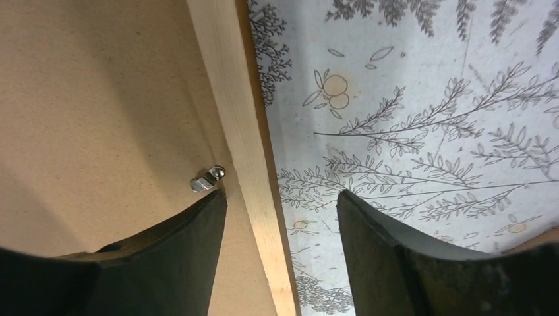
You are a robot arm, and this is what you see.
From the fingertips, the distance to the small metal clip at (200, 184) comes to 42 millimetres.
